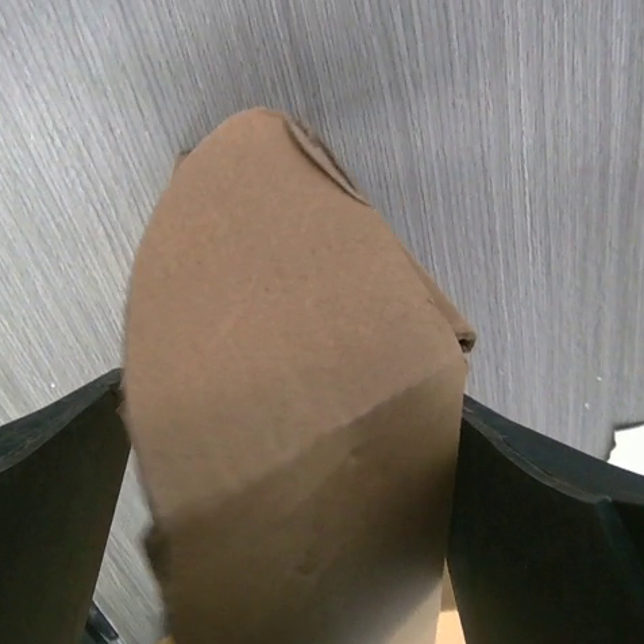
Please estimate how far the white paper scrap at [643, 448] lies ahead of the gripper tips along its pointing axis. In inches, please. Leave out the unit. 3.5
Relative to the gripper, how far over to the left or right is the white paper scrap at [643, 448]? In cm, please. 25.9 right
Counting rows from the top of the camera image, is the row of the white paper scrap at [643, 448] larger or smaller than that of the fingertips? larger
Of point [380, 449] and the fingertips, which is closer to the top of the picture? the fingertips
